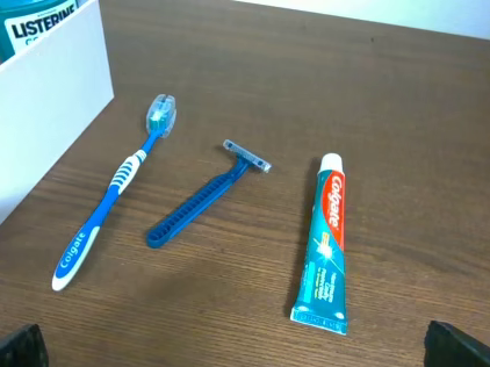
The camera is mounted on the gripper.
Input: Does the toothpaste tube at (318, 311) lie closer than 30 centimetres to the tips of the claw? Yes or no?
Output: Yes.
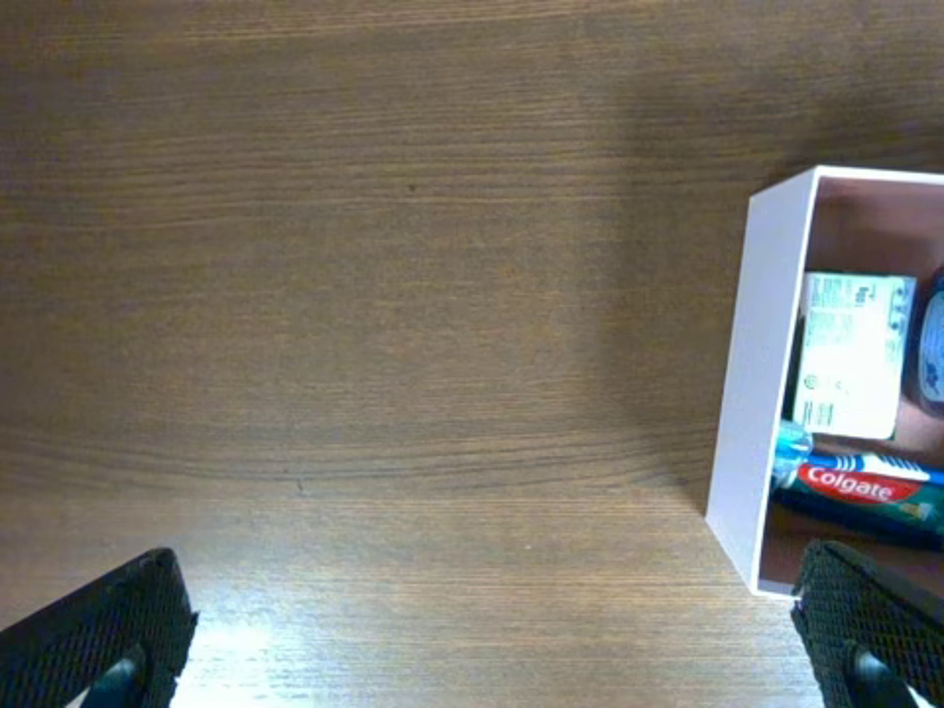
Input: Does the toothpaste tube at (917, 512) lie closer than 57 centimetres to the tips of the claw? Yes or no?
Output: Yes.
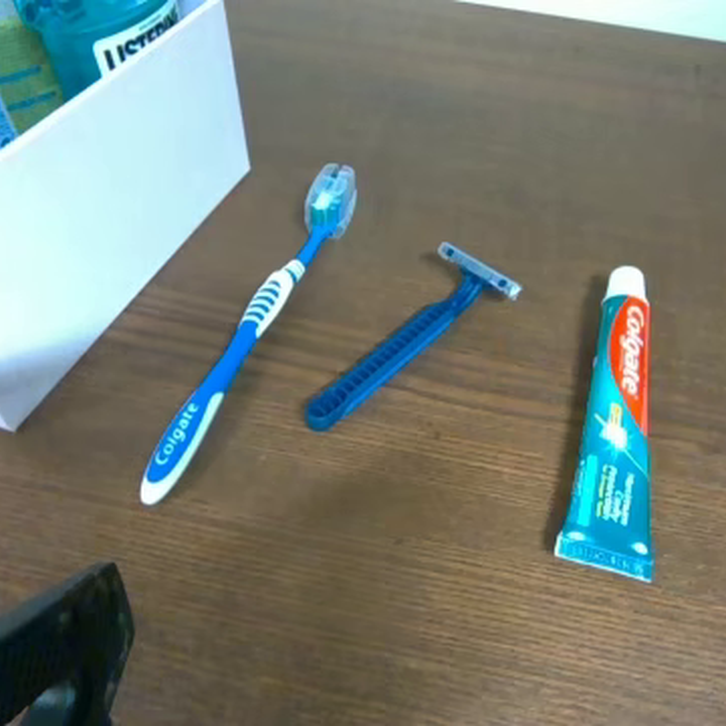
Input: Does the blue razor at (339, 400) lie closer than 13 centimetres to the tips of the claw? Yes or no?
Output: No.
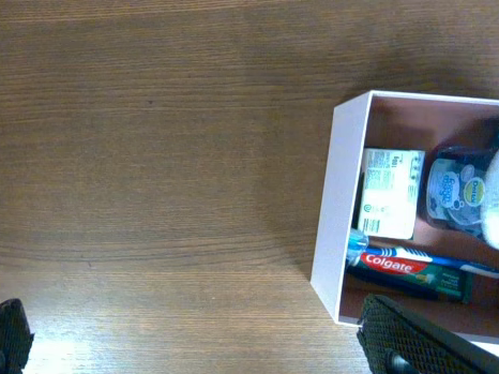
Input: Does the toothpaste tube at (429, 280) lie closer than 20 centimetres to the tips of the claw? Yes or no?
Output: No.
